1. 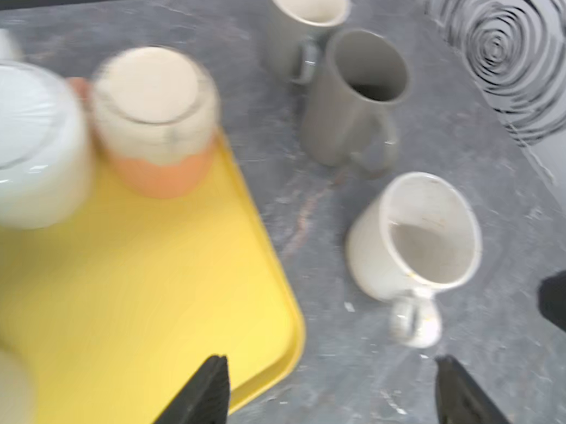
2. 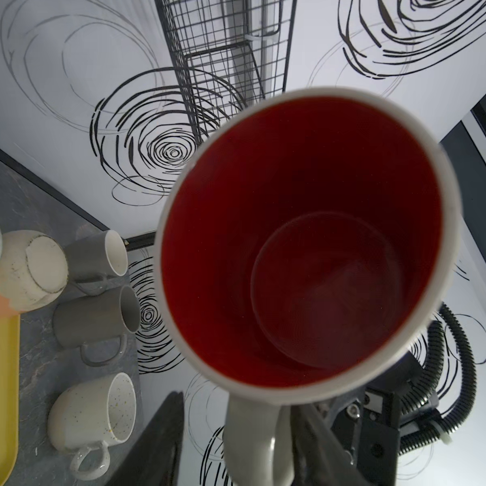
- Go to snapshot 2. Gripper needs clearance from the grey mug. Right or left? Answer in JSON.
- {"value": "right"}
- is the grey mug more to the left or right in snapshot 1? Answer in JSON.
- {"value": "right"}
